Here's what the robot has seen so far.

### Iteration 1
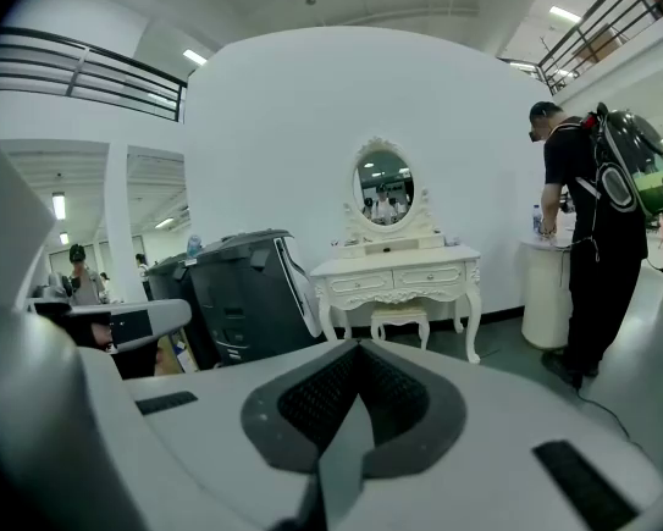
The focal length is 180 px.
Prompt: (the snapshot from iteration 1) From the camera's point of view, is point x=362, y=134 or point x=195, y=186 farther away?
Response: point x=195, y=186


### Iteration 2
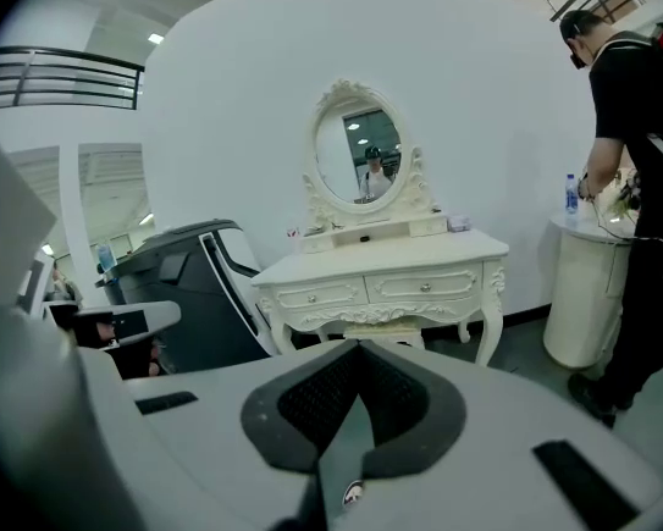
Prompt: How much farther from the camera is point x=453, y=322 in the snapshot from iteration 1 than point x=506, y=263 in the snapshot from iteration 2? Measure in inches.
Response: 21.3 inches


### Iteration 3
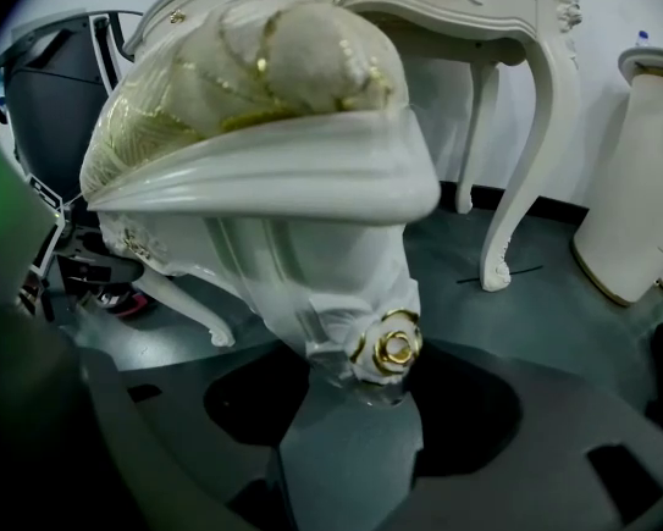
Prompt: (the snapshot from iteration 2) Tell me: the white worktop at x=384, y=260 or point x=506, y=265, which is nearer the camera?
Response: the white worktop at x=384, y=260

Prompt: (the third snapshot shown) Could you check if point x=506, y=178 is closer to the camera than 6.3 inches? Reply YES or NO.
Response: NO

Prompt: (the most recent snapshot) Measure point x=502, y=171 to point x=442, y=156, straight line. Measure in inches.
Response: ~7.0 inches

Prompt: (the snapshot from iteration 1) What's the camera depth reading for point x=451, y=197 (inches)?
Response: ~42.6 inches

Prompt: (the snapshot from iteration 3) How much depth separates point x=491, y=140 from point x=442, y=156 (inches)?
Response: ~5.6 inches

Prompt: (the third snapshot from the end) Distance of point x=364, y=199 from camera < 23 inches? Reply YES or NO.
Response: NO

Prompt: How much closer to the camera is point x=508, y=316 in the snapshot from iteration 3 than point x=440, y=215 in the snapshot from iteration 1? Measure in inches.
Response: 33.0 inches

